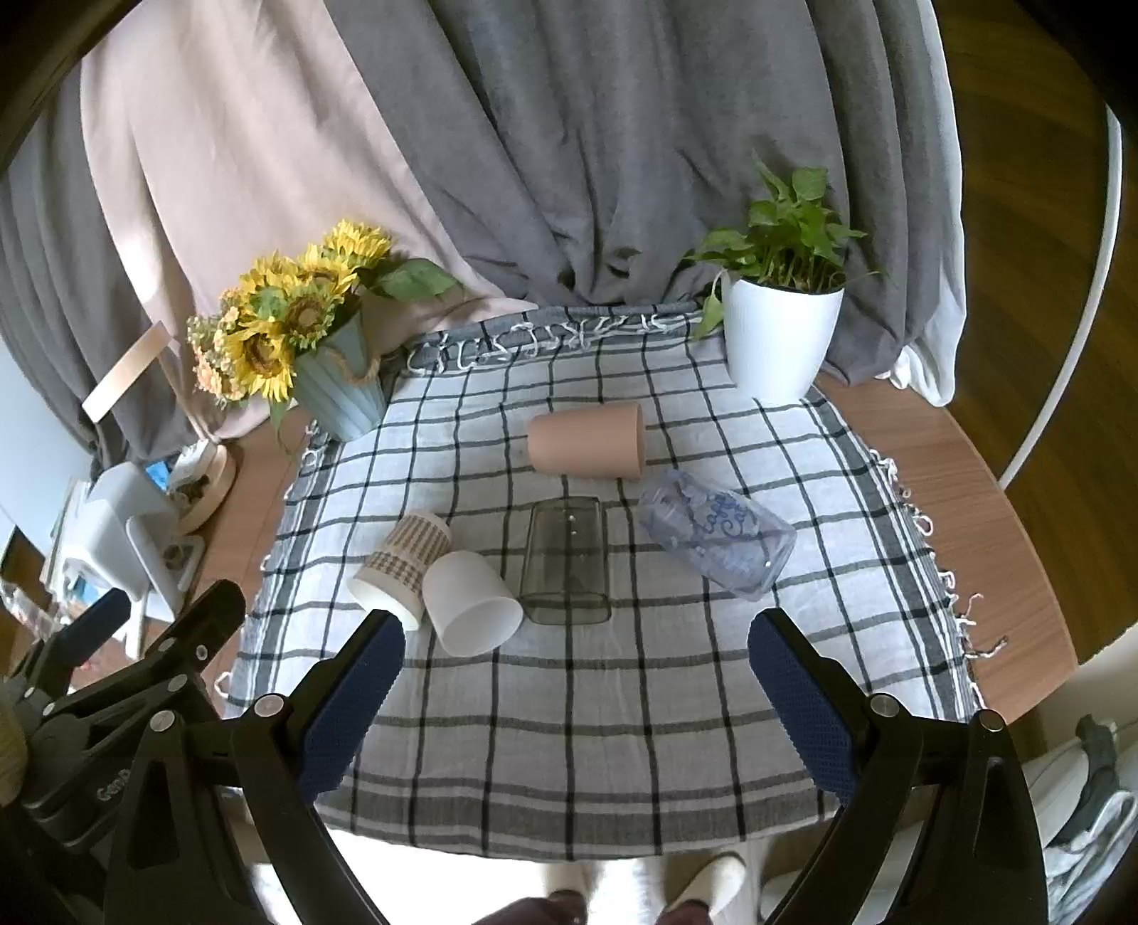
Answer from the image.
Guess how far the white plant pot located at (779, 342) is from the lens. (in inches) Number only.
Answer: 16.2
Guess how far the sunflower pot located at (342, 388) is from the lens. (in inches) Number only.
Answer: 19.2
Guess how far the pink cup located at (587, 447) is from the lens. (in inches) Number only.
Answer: 16.0
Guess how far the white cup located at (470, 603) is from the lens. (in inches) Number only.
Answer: 11.8
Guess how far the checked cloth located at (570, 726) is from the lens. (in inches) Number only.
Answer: 11.5
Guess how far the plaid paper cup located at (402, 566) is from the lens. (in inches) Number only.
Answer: 13.3
